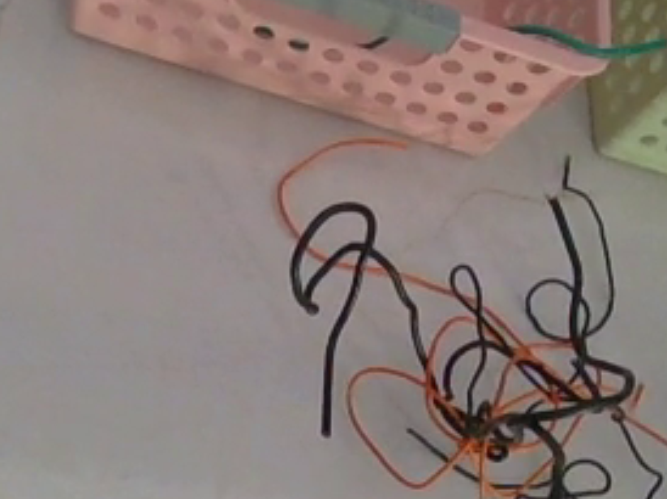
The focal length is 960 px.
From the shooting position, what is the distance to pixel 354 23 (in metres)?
0.346

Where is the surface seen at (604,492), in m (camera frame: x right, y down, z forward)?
(0.108, 0.098, 0.385)

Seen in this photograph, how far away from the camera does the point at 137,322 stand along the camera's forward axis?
34.3 centimetres

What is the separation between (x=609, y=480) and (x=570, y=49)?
171mm

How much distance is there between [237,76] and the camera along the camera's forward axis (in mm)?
401

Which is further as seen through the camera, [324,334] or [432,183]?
[432,183]

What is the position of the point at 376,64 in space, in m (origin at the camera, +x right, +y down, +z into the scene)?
(0.016, -0.072, 0.383)

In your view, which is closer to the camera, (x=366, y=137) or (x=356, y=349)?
(x=356, y=349)

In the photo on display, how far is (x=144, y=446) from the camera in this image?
12.71 inches

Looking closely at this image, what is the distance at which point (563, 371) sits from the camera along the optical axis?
1.329 ft

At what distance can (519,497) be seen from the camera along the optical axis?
36.9cm

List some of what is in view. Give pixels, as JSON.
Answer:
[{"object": "black wire", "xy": [485, 432]}]

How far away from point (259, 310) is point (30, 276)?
0.281 ft

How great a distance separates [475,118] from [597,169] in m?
0.088

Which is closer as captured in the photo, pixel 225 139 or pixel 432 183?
pixel 225 139

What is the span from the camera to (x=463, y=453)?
0.369m

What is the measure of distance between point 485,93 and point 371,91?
4.6 cm

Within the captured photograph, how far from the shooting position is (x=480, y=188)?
434 mm
